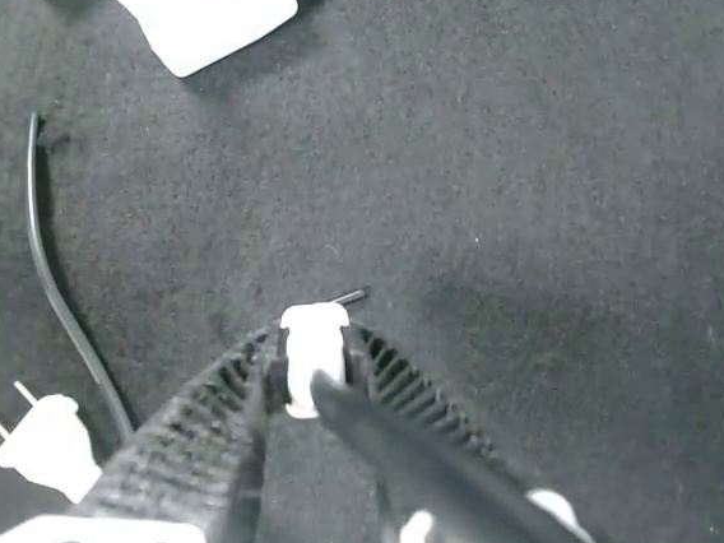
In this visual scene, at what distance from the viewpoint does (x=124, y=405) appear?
0.184 m

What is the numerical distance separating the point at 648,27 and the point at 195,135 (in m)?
0.155

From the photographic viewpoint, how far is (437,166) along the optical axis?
0.189m

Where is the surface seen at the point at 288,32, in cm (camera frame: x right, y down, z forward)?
(-2.5, -8.2, 19.8)

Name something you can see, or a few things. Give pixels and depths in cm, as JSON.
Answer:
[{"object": "small white plug", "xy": [311, 346], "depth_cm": 12.2}]

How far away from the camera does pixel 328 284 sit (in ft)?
0.609

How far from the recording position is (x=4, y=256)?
7.57 inches

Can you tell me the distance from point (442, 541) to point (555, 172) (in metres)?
0.139

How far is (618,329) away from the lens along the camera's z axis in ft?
0.588

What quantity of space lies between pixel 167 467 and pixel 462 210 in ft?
0.417

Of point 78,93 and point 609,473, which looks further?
point 78,93

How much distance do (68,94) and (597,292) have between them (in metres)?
0.188

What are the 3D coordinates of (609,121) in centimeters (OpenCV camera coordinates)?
(8.0, -4.9, 18.8)

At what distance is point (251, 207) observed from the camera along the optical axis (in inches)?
7.50

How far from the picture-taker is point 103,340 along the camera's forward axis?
7.36 inches

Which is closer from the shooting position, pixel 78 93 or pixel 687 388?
pixel 687 388

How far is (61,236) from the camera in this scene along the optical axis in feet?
0.631
